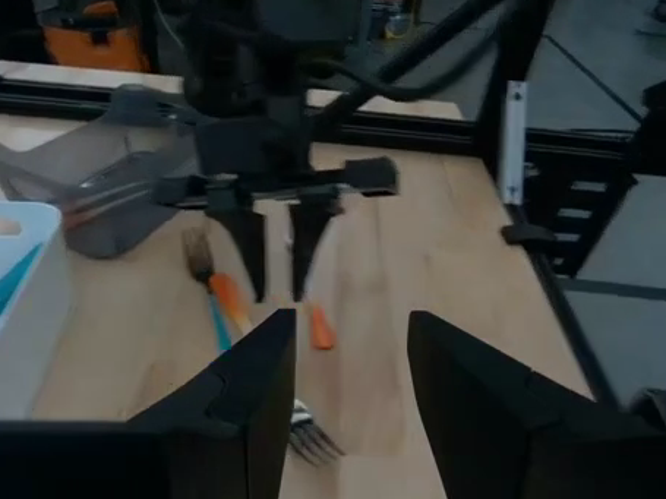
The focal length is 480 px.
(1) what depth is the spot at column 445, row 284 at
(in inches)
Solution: It's 17.8 inches away.
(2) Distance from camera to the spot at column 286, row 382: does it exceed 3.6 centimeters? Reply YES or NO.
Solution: YES
